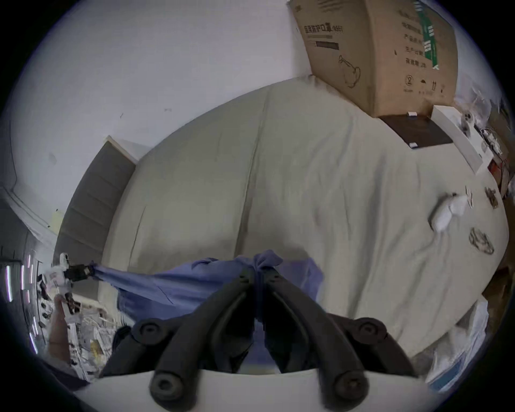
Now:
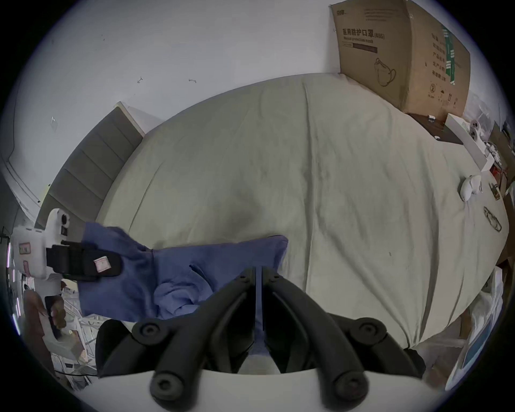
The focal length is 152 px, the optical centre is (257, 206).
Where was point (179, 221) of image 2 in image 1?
[160, 257]
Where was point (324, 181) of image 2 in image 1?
[251, 230]
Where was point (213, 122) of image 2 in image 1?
[184, 158]
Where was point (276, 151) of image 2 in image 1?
[221, 197]
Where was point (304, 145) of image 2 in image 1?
[244, 189]
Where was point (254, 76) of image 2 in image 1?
[225, 94]
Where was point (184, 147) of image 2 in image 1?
[163, 186]
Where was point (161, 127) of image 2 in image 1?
[150, 155]
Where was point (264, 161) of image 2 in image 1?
[211, 208]
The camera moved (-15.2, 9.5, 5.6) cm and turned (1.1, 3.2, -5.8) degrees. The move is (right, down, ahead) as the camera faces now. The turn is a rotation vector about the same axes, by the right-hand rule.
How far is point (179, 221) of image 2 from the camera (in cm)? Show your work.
Match in image 1: (160, 257)
Lens distortion: too large to triangulate
Depth by eye ≈ 29.6 cm
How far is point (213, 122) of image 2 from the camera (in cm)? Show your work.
Match in image 1: (184, 158)
Lens distortion: too large to triangulate
Depth by eye ≈ 50.9 cm
